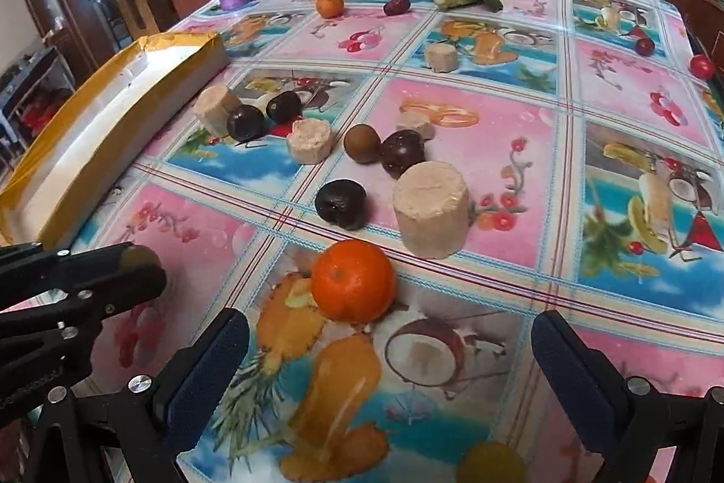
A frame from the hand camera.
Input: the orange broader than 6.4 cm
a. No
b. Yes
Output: a
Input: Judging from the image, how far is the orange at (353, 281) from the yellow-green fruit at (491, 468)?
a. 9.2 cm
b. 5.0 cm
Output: a
